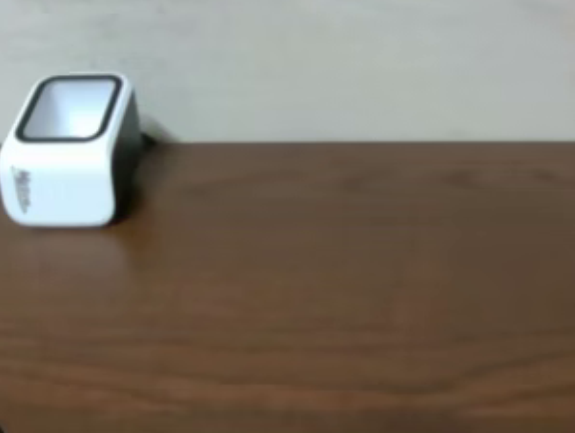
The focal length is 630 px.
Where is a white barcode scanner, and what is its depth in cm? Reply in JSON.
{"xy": [74, 144], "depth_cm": 45.0}
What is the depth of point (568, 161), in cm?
56.4
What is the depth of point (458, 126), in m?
0.593
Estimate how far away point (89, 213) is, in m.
0.475
